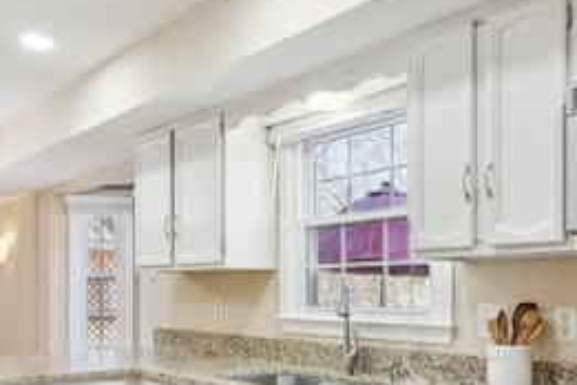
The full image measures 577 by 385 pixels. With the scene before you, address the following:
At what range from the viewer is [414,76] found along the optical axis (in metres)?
2.48

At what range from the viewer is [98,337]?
6004 millimetres

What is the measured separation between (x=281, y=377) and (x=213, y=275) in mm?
999

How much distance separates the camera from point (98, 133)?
13.6 feet

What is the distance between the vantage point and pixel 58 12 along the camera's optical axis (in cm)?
323

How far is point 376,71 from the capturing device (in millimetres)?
2756

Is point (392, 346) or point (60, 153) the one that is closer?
point (392, 346)

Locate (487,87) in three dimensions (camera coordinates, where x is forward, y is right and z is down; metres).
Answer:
(2.24, 0.60, -0.31)

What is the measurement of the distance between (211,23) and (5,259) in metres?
4.61

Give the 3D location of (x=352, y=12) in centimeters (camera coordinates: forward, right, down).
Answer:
(240, 21, -57)

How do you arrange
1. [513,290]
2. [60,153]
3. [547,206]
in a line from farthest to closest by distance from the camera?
[60,153], [513,290], [547,206]

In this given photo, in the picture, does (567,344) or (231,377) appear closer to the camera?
(567,344)

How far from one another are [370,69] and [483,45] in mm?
585

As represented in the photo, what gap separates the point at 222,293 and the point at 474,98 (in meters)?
2.08

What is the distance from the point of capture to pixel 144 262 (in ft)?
12.9

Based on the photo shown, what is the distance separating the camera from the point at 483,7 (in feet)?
7.58

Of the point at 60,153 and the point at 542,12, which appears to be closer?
the point at 542,12

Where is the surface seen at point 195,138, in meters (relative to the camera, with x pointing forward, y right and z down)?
(3.64, -0.46, -0.26)

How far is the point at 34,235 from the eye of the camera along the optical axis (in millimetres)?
6261

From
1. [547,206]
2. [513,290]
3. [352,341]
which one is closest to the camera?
[547,206]

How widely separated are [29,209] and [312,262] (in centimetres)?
373

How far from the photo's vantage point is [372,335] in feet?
9.79

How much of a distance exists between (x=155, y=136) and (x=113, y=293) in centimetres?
260
